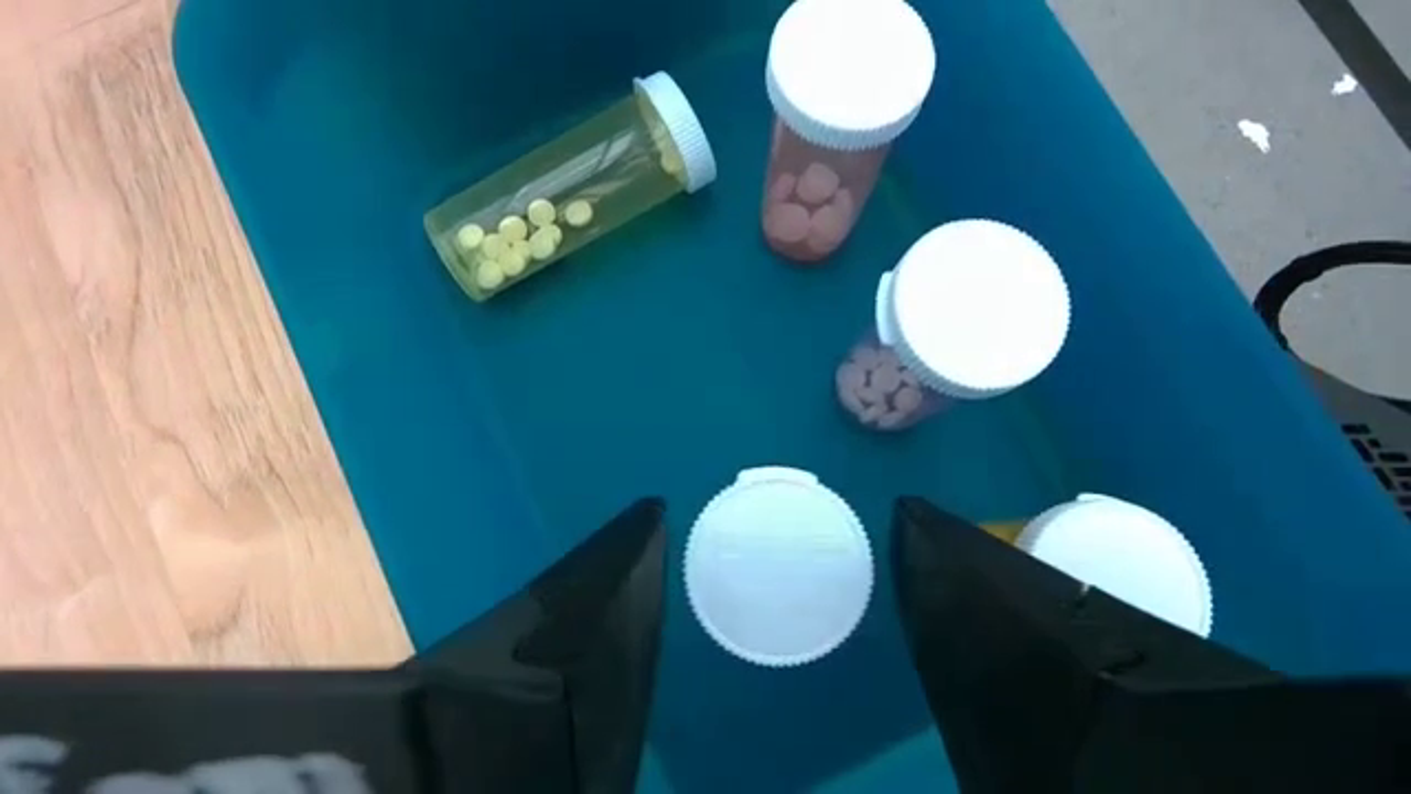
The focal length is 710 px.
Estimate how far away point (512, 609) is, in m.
0.069
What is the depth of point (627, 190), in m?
0.158
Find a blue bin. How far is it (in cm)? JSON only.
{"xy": [580, 395], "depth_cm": 16.5}
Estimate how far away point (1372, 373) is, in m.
0.980
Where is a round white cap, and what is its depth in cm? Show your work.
Position in the image: (777, 548)
Edge pixels: (710, 502), (846, 637)
Span in the image = √((846 - 710)² + (637 - 502)²) = 192 px
Physical span ≈ 2.5 cm
Depth = focal length × physical span / span in the image = 710 × 2.5 / 192 = 9.2 cm
